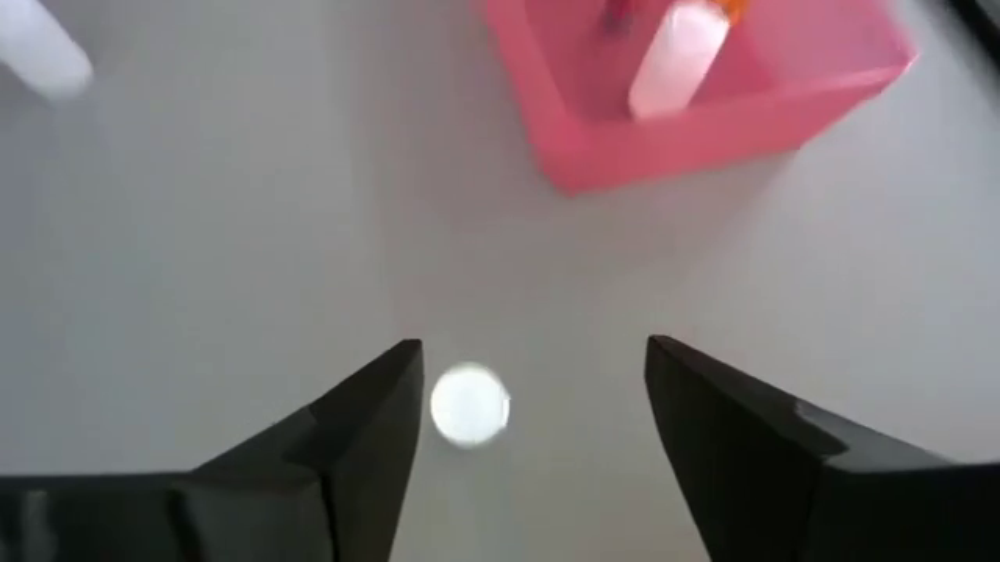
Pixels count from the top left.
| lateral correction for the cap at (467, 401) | left |
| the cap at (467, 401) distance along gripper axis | 5cm |
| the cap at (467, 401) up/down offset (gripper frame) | 4cm down |
